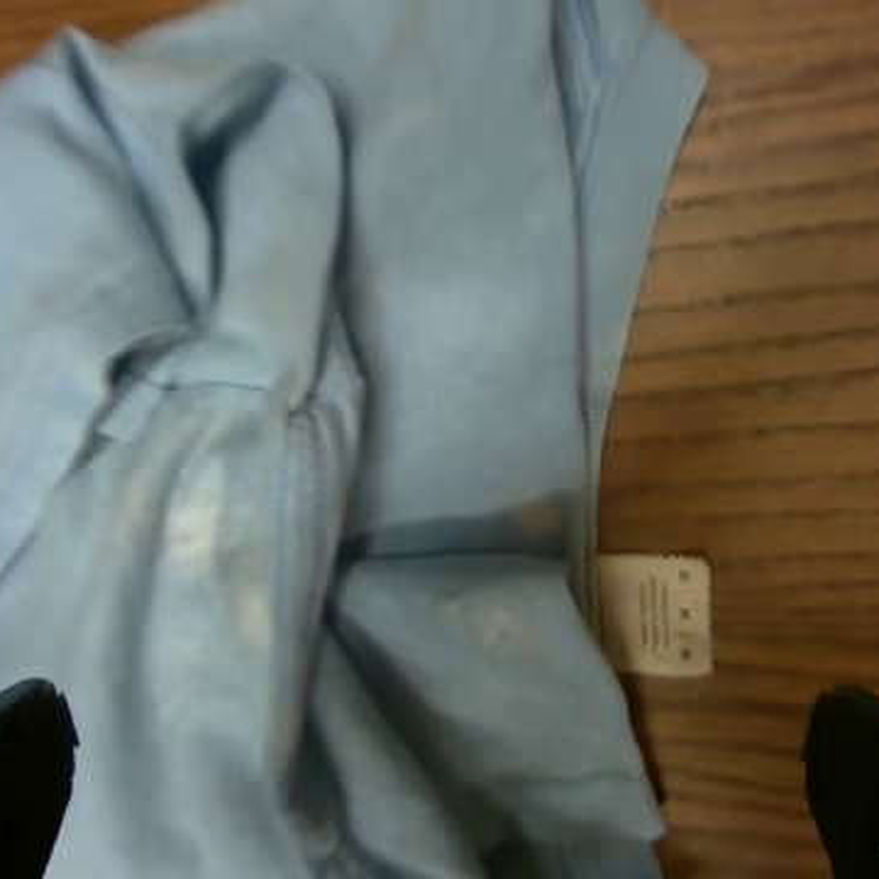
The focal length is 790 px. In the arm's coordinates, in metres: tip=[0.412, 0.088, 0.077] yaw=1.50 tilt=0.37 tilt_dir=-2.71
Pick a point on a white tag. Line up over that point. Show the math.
White tag: pixel (653, 587)
Going straight down, the gripper lands at: (508, 548)
Error right in the picture ~ 0.033 m
Error up in the picture ~ -0.008 m
Picture right, in the arm's axes = (cos(yaw), sin(yaw)) = (cos(1.50), sin(1.50)) = (0.071, 0.997)
Picture up, in the arm's axes = (-sin(yaw), cos(yaw)) = (-0.997, 0.071)
Move = error right * picture right + error up * picture up = 0.033 * (0.071, 0.997) + (-0.008) * (-0.997, 0.071) = (0.010, 0.032) m
Goal = tip + move = (0.412, 0.088) + (0.010, 0.032) = (0.422, 0.120) m
Distance to move = sqrt(0.010**2 + 0.032**2) = 0.034 m
Already lined up (within 0.02 m)? 0.034 >= 0.02, so no
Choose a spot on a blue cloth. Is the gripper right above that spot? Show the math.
Blue cloth: pixel (155, 428)
Going straight down, the gripper lands at: (508, 548)
Error right in the picture ~ -0.089 m
Error up in the picture ~ 0.025 m
Picture right, in the arm's axes = (cos(yaw), sin(yaw)) = (cos(1.50), sin(1.50)) = (0.071, 0.997)
Picture up, in the arm's axes = (-sin(yaw), cos(yaw)) = (-0.997, 0.071)
Move = error right * picture right + error up * picture up = -0.089 * (0.071, 0.997) + 0.025 * (-0.997, 0.071) = (-0.031, -0.087) m
Goal = tip + move = (0.412, 0.088) + (-0.031, -0.087) = (0.381, 0.001) m
Distance to move = sqrt((-0.031)**2 + (-0.087)**2) = 0.092 m
Lined up (within 0.02 m)? 0.092 >= 0.02, so no
